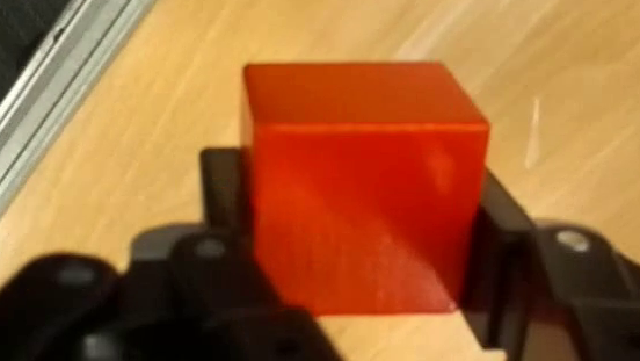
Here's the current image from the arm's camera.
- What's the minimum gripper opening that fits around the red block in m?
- Roughly 0.039 metres
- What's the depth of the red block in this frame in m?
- Roughly 0.141 metres
